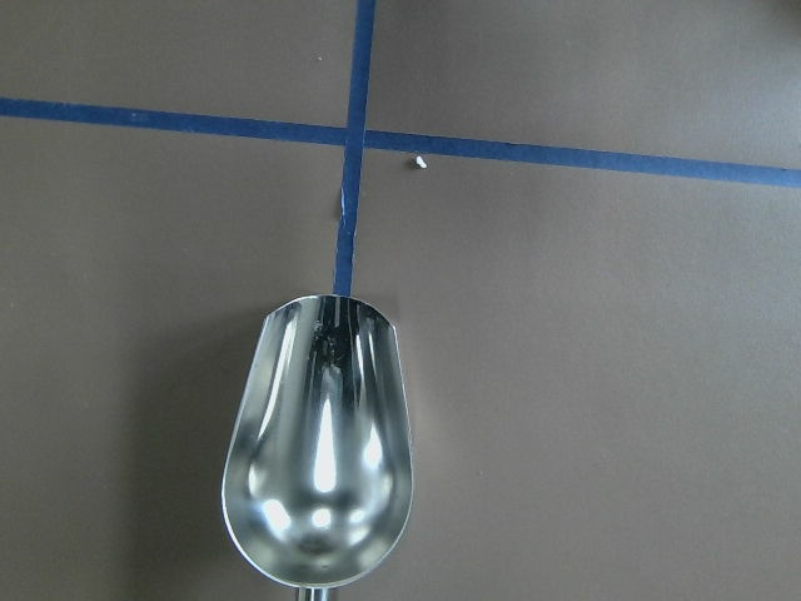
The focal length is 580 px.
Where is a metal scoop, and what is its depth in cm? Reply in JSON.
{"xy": [318, 463], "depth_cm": 30.8}
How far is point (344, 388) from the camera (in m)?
0.32
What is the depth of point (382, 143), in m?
0.33
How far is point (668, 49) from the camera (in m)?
0.33
